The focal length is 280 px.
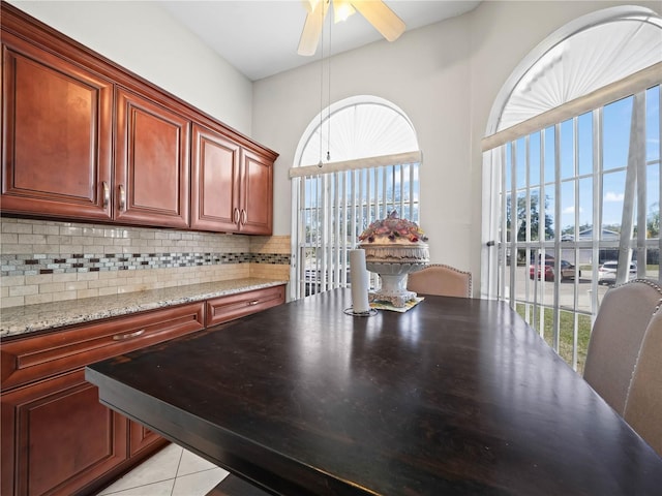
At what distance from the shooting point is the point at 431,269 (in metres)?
2.13

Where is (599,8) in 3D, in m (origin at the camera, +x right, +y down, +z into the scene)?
(1.56, -1.39, 1.61)

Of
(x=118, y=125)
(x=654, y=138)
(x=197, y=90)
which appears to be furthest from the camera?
(x=197, y=90)

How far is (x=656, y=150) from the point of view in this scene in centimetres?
141

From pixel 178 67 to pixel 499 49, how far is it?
271 centimetres

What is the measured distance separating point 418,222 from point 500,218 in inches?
25.1

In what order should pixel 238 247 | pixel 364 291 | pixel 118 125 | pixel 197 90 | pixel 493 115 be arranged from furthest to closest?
1. pixel 238 247
2. pixel 197 90
3. pixel 493 115
4. pixel 118 125
5. pixel 364 291

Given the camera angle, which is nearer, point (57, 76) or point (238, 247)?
point (57, 76)

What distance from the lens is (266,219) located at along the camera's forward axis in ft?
10.2

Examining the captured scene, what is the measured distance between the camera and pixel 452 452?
39 centimetres

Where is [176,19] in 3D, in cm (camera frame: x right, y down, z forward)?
(-137, -203, 246)

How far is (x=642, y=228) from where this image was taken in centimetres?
143

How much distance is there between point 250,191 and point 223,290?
1.13m

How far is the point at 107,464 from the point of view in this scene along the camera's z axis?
1443mm

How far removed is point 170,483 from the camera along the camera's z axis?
1.54 m

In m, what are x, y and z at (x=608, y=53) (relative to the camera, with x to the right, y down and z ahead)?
(1.68, -1.18, 1.68)

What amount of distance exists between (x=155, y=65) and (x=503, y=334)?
3.09m

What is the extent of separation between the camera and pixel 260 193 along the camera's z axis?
3.02 metres

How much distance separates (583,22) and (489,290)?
1854mm

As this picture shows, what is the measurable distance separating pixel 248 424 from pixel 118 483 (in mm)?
1783

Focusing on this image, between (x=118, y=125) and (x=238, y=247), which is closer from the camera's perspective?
(x=118, y=125)

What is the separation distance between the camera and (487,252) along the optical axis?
2.30 m

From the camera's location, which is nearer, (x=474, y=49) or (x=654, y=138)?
(x=654, y=138)
